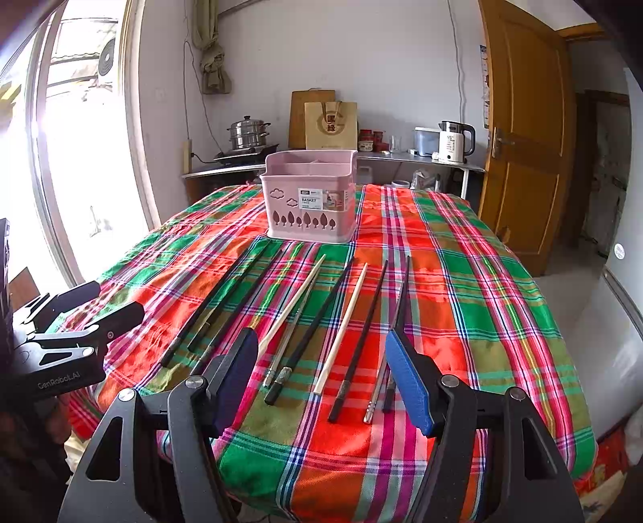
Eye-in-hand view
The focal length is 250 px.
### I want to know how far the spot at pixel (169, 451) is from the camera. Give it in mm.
Roughly 122 mm

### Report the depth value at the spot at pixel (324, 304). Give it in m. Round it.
Roughly 0.27 m

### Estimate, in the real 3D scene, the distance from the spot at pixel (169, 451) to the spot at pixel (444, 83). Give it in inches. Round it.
Roughly 79 in

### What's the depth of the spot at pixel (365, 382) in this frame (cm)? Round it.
Roughly 19 cm

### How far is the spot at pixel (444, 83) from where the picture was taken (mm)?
Roughly 1161 mm

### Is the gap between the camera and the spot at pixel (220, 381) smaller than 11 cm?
Yes

